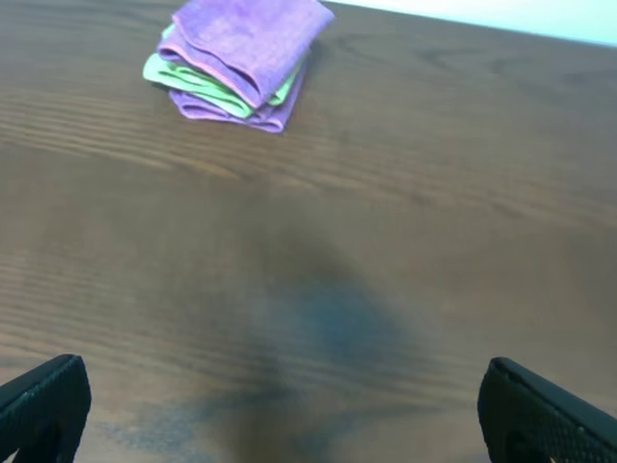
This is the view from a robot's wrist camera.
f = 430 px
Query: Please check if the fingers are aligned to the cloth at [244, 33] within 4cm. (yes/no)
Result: no
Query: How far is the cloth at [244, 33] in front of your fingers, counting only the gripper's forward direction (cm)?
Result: 35
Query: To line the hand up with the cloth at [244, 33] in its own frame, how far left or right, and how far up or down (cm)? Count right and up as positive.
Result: (-3, 6)
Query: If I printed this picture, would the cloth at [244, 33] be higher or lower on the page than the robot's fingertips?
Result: higher
